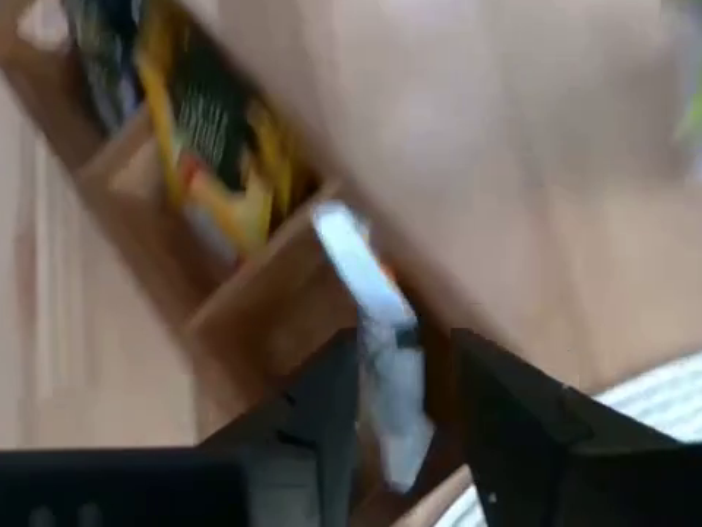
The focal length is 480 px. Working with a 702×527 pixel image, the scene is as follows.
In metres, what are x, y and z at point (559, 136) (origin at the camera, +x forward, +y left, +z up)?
(0.173, -0.077, 0.047)

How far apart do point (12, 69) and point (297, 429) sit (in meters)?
0.225

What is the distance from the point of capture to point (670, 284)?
0.153m

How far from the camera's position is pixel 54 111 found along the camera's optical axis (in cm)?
21.0

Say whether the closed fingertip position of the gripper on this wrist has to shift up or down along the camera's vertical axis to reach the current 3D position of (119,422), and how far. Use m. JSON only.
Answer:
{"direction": "down", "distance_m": 0.053}

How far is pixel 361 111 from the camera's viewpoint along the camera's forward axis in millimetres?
202

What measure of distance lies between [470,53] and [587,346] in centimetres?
12.2

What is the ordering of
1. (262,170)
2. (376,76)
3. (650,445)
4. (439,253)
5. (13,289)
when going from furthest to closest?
(13,289) > (376,76) > (439,253) > (262,170) > (650,445)

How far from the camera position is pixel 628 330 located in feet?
0.508

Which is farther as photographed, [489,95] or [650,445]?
[489,95]

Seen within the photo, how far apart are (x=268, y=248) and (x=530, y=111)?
4.36 inches

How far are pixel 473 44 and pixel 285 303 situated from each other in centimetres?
12.9

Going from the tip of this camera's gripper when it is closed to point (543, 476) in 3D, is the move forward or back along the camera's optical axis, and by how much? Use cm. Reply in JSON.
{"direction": "back", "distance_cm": 4.7}

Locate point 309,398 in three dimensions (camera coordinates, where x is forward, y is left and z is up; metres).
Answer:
(0.070, 0.006, -0.020)

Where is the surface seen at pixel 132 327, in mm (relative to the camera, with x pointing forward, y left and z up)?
(222, 101, -29)

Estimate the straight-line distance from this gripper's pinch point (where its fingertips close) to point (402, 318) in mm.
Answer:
7

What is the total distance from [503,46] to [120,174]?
0.520ft

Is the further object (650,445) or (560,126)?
(560,126)

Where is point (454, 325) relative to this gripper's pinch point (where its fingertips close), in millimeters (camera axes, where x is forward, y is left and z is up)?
(66, -24, -4)

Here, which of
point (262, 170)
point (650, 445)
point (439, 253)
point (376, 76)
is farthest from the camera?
point (376, 76)

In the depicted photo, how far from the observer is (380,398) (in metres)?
0.116

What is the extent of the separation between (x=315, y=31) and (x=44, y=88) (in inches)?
4.85

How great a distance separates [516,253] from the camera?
171 mm

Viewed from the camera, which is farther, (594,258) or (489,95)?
(489,95)

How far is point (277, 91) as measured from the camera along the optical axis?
218 millimetres

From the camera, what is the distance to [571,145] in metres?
0.171

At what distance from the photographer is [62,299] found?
0.783ft
